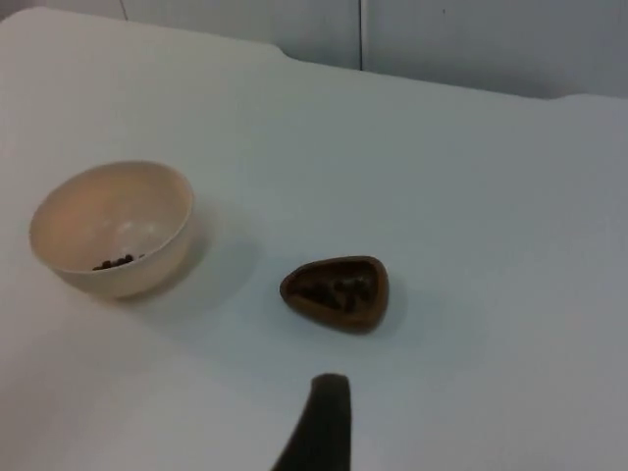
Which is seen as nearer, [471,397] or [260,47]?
[471,397]

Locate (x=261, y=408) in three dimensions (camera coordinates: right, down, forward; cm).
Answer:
(-4.0, 12.1, 46.3)

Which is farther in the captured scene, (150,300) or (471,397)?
(150,300)

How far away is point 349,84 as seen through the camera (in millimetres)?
778

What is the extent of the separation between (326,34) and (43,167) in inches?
15.68

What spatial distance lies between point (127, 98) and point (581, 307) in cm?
60.4

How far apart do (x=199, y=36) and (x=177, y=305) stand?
0.517 m

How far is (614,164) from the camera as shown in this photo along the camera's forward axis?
63.1cm

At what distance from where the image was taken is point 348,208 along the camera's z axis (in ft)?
2.015

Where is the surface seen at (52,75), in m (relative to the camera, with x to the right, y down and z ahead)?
(-0.367, -0.251, 0.852)

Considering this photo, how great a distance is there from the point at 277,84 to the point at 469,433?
0.525 meters

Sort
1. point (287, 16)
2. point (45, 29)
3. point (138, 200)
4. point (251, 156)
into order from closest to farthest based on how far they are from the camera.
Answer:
point (138, 200)
point (251, 156)
point (287, 16)
point (45, 29)

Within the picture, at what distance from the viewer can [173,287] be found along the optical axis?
0.557m

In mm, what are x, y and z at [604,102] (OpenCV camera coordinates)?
(342, -176, 708)

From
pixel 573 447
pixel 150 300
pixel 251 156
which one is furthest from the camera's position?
pixel 251 156

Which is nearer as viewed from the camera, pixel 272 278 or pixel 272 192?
pixel 272 278

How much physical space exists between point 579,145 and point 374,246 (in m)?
0.269

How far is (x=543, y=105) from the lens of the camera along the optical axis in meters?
0.714

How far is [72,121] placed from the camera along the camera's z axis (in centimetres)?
76.6

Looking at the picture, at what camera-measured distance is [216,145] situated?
0.708 m

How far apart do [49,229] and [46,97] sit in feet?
1.128

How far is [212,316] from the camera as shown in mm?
530

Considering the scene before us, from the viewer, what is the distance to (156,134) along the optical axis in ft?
2.399
